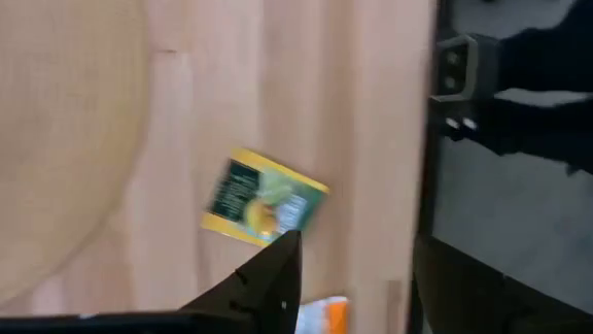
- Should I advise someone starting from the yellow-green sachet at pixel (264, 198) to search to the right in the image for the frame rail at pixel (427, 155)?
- Yes.
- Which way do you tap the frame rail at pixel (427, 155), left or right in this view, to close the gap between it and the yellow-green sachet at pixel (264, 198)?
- Left.
